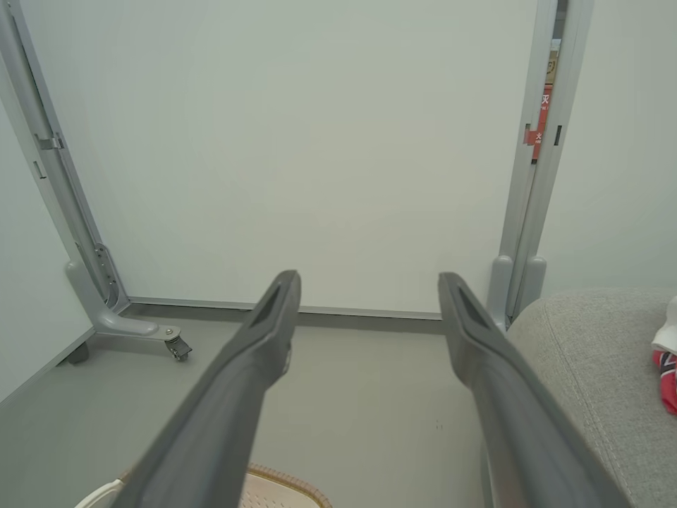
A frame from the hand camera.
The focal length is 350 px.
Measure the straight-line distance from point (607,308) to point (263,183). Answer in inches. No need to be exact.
25
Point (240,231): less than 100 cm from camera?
yes
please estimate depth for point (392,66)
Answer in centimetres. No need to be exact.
60
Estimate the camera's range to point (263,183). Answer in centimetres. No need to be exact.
74
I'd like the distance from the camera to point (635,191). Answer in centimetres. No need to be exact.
61
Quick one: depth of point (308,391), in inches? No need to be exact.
29
